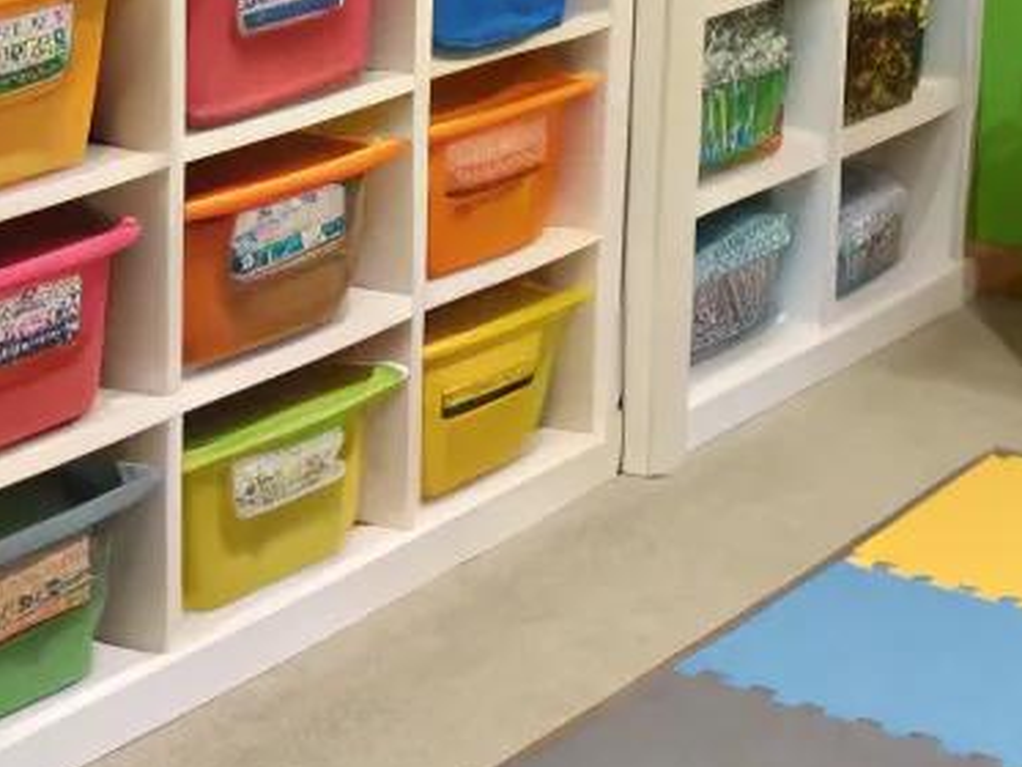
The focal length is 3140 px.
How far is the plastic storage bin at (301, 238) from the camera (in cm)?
360.9
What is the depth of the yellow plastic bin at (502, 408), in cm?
403.5
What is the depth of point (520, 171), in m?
3.982
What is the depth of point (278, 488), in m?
3.656
